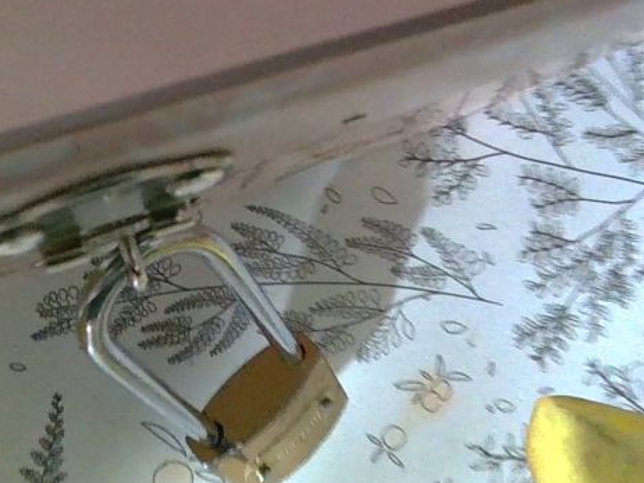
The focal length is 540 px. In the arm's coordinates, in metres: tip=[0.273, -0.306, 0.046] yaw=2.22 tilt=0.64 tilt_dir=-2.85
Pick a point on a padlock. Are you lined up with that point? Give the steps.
Padlock: at (277, 415)
Where the gripper would land if lowered straight down: (243, 419)
Error right in the picture ~ 0.006 m
Error up in the picture ~ 0.000 m
Picture right, in the arm's axes = (cos(yaw), sin(yaw)) = (cos(2.22), sin(2.22)) = (-0.605, 0.797)
Picture up, in the arm's axes = (-sin(yaw), cos(yaw)) = (-0.797, -0.605)
Move = error right * picture right + error up * picture up = 0.006 * (-0.605, 0.797) + 0.000 * (-0.797, -0.605) = (-0.004, 0.005) m
Goal = tip + move = (0.273, -0.306) + (-0.004, 0.005) = (0.269, -0.301) m
Length of the move = sqrt((-0.004)**2 + 0.005**2) = 0.006 m
Lined up (within 0.02 m)? 0.006 < 0.02, so yes
